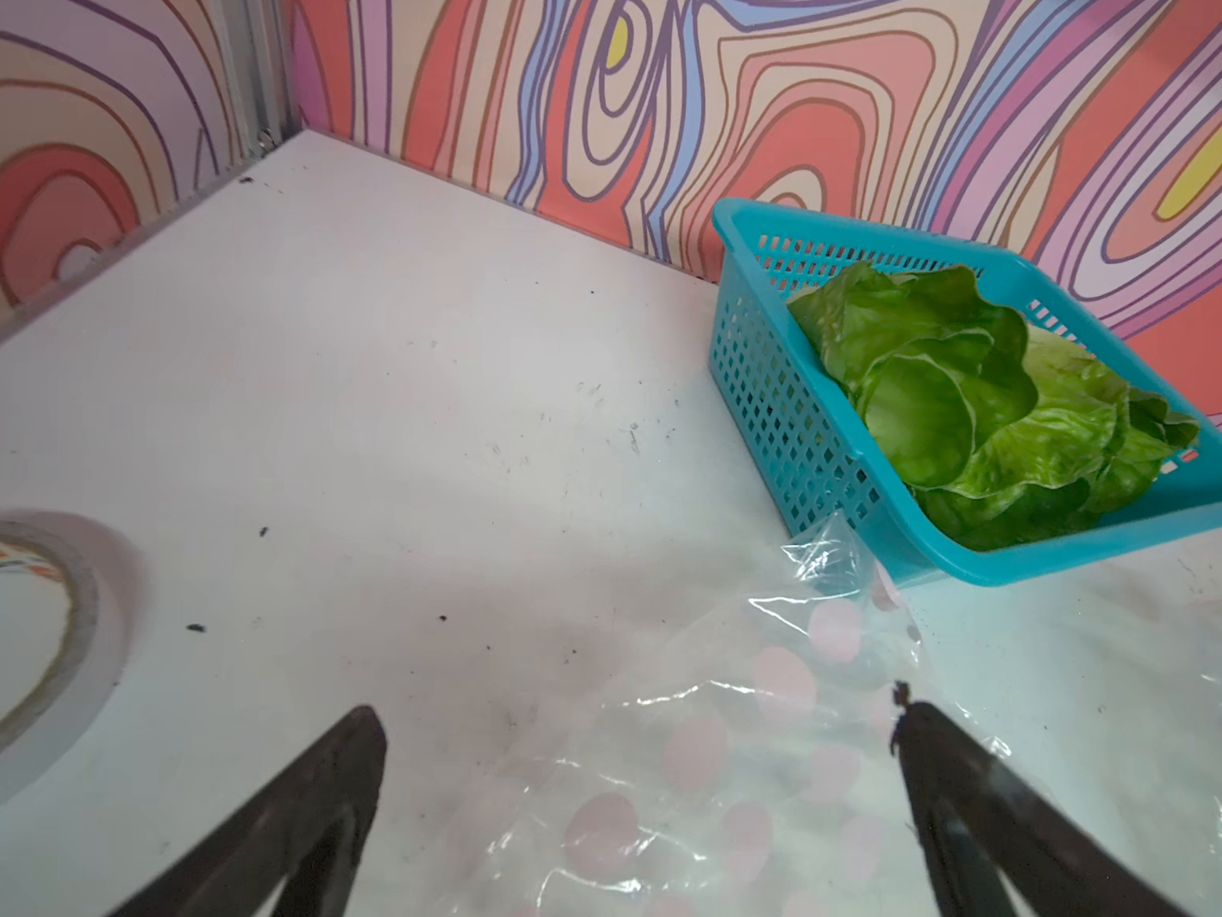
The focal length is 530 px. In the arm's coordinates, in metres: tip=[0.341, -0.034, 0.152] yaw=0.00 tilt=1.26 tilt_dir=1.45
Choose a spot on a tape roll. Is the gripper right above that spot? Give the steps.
Tape roll: at (86, 612)
Spot straight below the gripper: (507, 860)
Offset right in the picture ≈ -0.155 m
Offset up in the picture ≈ 0.055 m
Picture right, in the arm's axes = (cos(yaw), sin(yaw)) = (cos(0.00), sin(0.00)) = (1.000, 0.000)
Picture up, in the arm's axes = (-sin(yaw), cos(yaw)) = (0.000, 1.000)
Move = offset right · picture right + offset up · picture up = -0.155 · (1.000, 0.000) + 0.055 · (0.000, 1.000) = (-0.155, 0.055) m
Goal = tip + move = (0.341, -0.034) + (-0.155, 0.055) = (0.186, 0.021) m
Length of the move = √((-0.155)² + 0.055²) = 0.164 m
Lined up (within 0.02 m)? 0.164 ≥ 0.02, so no
